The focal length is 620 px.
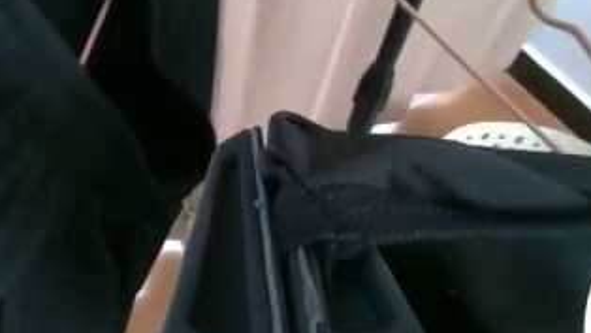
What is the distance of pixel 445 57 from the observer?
4.555 ft

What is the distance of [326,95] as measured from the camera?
1123mm

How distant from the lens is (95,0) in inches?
14.13

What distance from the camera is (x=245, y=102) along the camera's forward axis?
0.96 m

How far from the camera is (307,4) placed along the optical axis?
0.85 m

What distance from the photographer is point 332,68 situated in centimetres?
105.2

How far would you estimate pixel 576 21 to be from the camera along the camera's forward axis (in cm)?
150.8

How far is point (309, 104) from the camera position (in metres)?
1.11

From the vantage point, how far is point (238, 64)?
2.798ft
